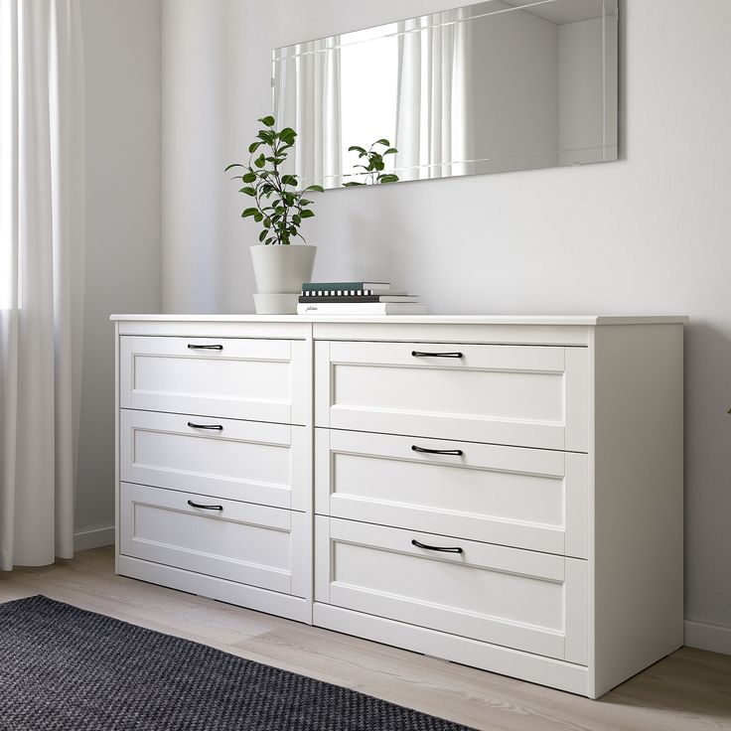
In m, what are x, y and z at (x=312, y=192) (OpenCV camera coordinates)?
(-0.18, -0.59, 3.14)

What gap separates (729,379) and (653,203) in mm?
498

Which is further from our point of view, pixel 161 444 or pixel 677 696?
pixel 161 444

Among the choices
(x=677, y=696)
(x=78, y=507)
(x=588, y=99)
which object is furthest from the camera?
(x=78, y=507)

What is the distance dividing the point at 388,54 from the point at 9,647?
204 cm

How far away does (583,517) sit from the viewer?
78.7 inches

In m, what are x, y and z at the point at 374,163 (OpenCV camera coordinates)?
(0.03, -0.65, 2.94)

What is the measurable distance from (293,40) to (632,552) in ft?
6.79

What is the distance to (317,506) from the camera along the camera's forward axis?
2.49 m

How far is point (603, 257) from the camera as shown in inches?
97.8

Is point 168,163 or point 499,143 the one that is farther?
point 168,163

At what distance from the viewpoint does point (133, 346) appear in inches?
117

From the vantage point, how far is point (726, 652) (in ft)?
7.61

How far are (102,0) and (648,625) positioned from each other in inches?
112

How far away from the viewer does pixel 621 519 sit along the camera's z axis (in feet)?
6.82

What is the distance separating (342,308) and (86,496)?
4.72 feet

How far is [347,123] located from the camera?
3.01 metres

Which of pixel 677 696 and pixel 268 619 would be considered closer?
pixel 677 696

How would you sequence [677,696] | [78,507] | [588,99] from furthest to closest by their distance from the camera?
[78,507] → [588,99] → [677,696]

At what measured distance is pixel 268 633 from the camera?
8.06 ft

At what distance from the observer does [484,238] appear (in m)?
2.71

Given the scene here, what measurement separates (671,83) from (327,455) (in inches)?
51.9

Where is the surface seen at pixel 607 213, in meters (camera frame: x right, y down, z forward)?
(0.65, -0.41, 2.48)
